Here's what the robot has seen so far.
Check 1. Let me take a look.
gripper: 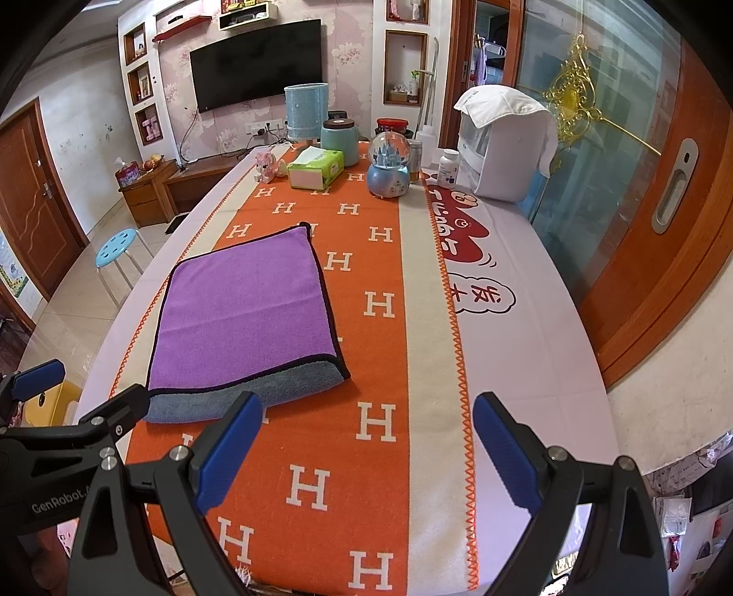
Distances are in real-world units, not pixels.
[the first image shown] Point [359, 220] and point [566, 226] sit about 540 millimeters from each other.
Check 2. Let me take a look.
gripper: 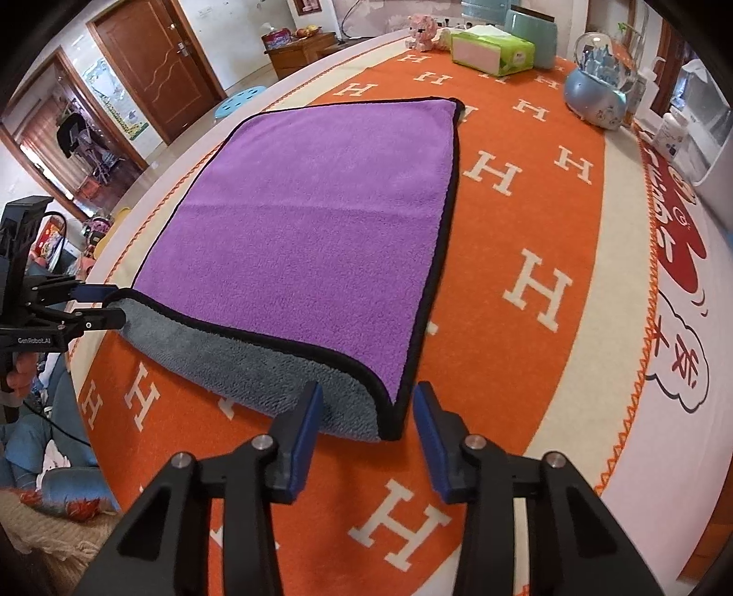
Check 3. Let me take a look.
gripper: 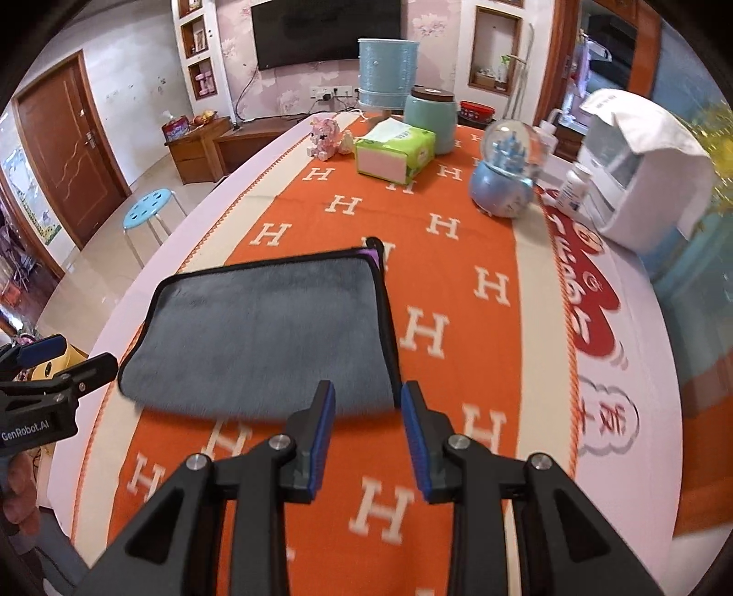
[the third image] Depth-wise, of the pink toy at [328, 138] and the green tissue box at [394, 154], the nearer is the green tissue box.
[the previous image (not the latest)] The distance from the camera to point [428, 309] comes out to 167 millimeters.
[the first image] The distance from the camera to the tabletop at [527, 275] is 466 millimeters.
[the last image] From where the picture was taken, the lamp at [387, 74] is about 443 millimeters away.
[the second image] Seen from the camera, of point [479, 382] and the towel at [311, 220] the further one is the towel at [311, 220].
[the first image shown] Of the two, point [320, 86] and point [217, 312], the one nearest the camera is point [217, 312].
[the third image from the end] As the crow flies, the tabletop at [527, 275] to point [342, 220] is 383 millimeters.
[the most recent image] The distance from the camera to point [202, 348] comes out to 254 millimeters.
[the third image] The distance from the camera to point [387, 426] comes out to 227 millimeters.
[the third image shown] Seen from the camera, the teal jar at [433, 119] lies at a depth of 430 millimeters.
